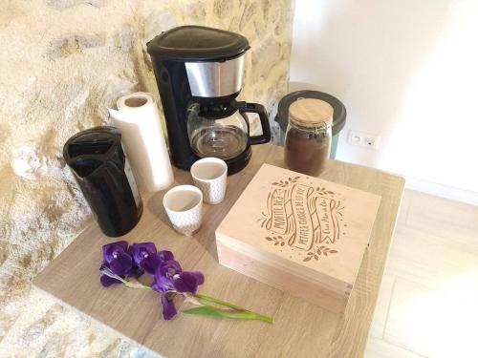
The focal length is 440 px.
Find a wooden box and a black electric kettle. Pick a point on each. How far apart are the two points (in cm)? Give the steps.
Wooden box: at (298, 235), depth: about 75.4 cm
Black electric kettle: at (105, 179), depth: about 75.4 cm
Difference in the image plane: about 34.3 cm
Depth difference = 75.4 - 75.4 = 0.0 cm
Distance = sqrt(difference in the image plane^2 + depth difference^2) = sqrt(34.3^2 + 0.0^2) = 34.3 cm
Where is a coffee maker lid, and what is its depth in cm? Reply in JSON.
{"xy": [197, 44], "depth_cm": 82.2}
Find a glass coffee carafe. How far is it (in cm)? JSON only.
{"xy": [225, 130], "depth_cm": 103.1}
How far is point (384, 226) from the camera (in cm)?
87.8
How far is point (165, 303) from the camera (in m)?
0.74
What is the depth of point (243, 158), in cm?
98.4
